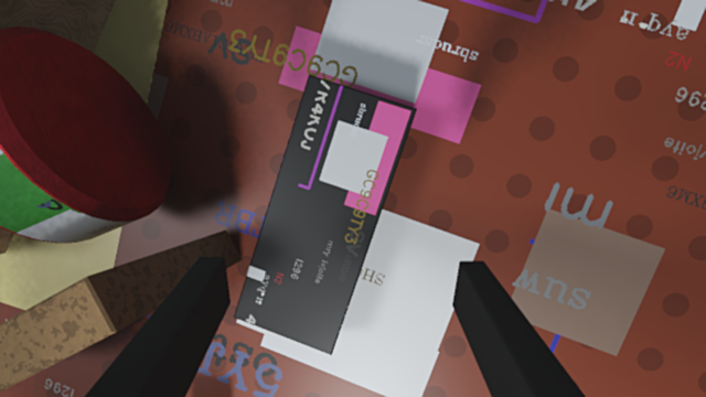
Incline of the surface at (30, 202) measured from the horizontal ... 40°
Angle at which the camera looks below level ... 83°
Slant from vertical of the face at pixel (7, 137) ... 44°
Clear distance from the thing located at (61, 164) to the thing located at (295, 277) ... 50 millimetres
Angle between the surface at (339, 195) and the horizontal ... 0°
